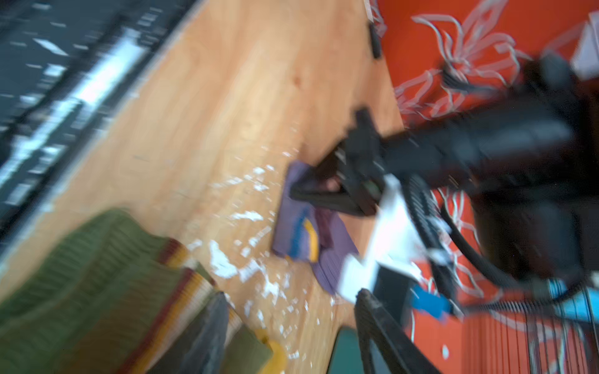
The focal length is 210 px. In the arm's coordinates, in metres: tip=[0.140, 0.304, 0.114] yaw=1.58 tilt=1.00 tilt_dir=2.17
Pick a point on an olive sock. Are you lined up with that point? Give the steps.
Olive sock: at (81, 275)
Going straight down, the gripper lands at: (186, 257)
Error right in the picture ≈ -0.055 m
Error up in the picture ≈ 0.007 m (as if seen from straight overhead; perspective puts the point's pixel below the landing spot)
Picture right, in the arm's axes = (cos(yaw), sin(yaw)) = (cos(1.58), sin(1.58)) = (-0.009, 1.000)
Picture up, in the arm's axes = (-sin(yaw), cos(yaw)) = (-1.000, -0.009)
Move = error right * picture right + error up * picture up = -0.055 * (-0.009, 1.000) + 0.007 * (-1.000, -0.009) = (-0.007, -0.055) m
Target = tip + move = (0.140, 0.304) + (-0.007, -0.055) = (0.133, 0.249) m
Distance to move = sqrt((-0.007)^2 + (-0.055)^2) = 0.055 m
Lined up (within 0.02 m)? 0.055 >= 0.02, so no
